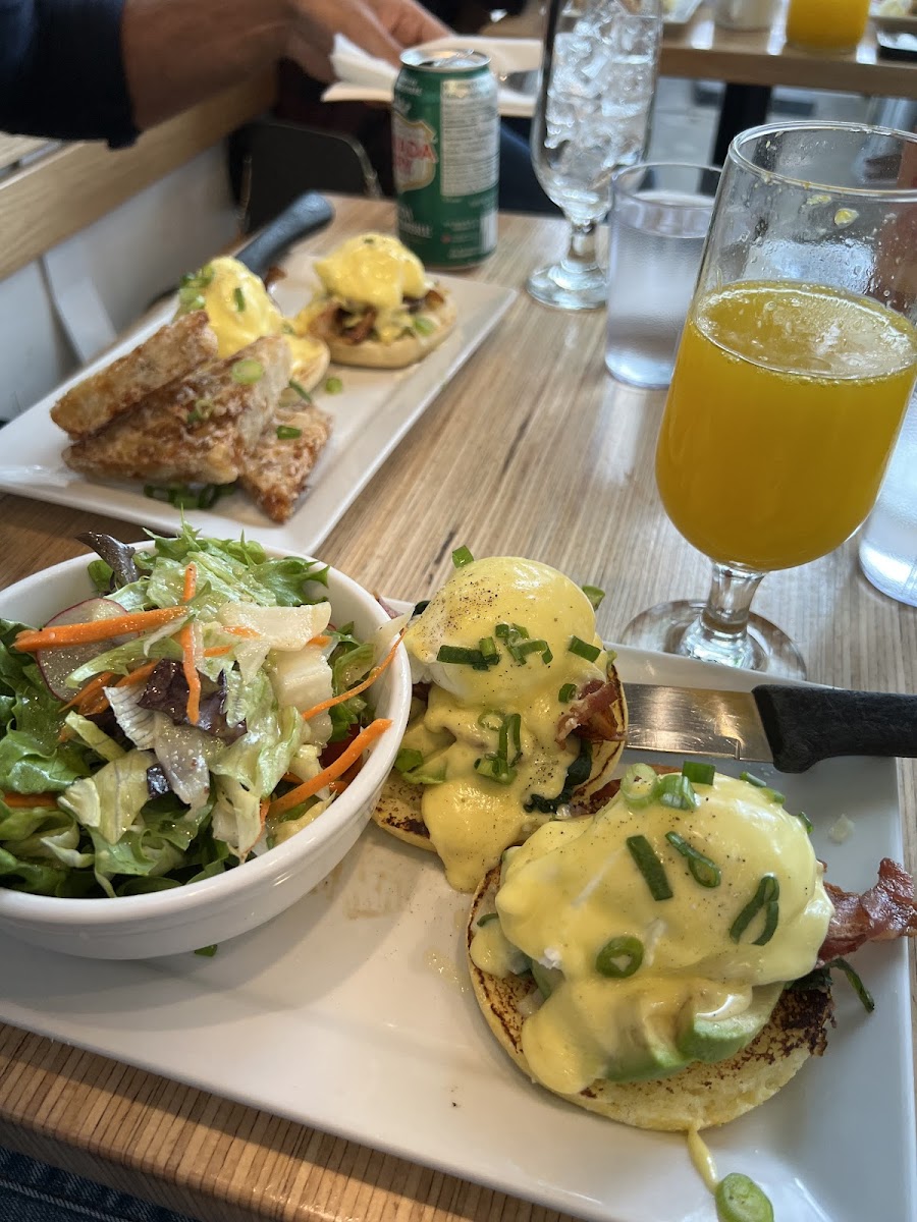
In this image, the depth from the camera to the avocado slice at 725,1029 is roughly 0.32 m.
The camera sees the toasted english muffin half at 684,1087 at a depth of 0.33 m.
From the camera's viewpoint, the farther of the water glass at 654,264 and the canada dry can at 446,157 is the canada dry can.
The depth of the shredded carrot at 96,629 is 0.37 m.
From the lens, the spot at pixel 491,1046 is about 0.35 m away.
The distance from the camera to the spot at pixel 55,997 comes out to 0.35 m.
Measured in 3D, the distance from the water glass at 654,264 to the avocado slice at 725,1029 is 0.39 m.
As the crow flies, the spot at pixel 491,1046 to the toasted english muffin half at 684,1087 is 0.06 m.
